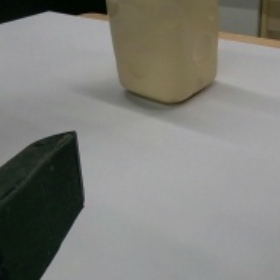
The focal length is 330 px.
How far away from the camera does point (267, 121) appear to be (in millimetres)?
265

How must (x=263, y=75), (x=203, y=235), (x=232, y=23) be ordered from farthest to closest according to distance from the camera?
(x=232, y=23) → (x=263, y=75) → (x=203, y=235)

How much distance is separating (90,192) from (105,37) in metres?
0.35

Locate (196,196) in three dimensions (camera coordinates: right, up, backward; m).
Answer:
(0.036, -0.035, -0.207)

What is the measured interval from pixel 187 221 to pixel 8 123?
0.20 m

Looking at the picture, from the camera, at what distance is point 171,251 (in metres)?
0.18

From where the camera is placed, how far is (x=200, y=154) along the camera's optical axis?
24.0 centimetres

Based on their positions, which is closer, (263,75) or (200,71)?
(200,71)

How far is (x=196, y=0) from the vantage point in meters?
0.26

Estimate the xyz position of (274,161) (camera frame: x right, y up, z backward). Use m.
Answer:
(0.095, -0.015, -0.222)

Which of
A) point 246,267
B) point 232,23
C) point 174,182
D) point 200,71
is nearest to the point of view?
point 246,267

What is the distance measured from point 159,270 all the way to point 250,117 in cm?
16.0

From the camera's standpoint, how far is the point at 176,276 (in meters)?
0.16

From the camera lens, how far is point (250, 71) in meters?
0.35

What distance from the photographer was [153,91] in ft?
1.00

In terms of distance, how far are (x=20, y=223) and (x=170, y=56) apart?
225mm

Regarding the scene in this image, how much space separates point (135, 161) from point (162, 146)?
0.084 ft

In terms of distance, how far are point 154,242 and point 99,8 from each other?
123.5 centimetres

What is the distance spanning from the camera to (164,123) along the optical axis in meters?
0.28

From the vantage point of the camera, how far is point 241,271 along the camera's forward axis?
15.8 cm

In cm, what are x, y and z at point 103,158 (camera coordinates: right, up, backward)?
(-2.5, -1.3, -25.3)

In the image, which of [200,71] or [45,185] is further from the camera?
[200,71]

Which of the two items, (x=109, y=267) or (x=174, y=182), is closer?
(x=109, y=267)
